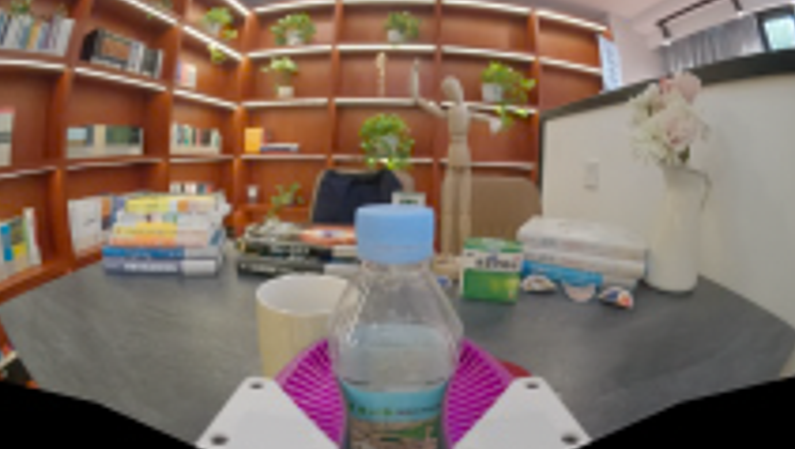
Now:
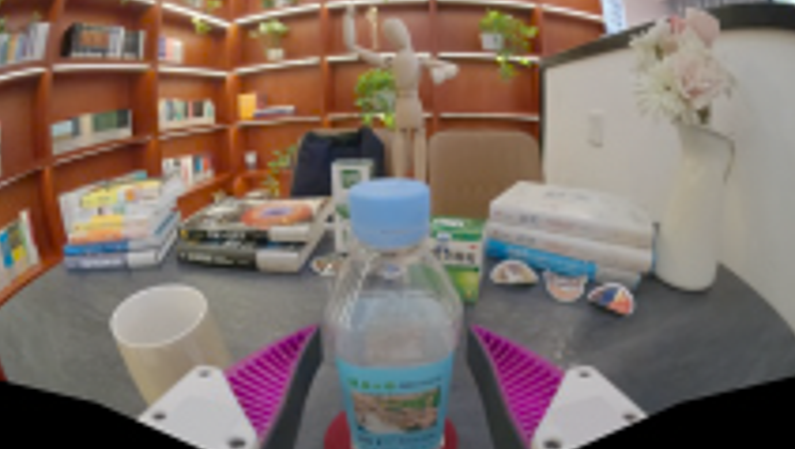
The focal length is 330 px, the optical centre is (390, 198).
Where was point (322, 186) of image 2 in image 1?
[343, 220]
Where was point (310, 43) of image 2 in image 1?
[319, 84]
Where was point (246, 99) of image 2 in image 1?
[253, 133]
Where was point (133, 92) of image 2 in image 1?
[147, 111]
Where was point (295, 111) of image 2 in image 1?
[300, 149]
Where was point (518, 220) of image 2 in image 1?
[540, 243]
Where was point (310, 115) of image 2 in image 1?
[315, 153]
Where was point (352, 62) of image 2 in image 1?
[359, 105]
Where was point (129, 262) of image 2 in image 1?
[184, 269]
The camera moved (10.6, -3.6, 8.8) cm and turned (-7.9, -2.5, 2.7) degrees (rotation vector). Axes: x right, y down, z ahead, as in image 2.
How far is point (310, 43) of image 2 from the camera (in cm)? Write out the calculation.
Match in image 1: (319, 84)
Lens distortion: too large to triangulate
Depth ≈ 235.9 cm
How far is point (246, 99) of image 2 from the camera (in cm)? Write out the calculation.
Match in image 1: (253, 133)
Lens distortion: too large to triangulate
Depth ≈ 238.7 cm
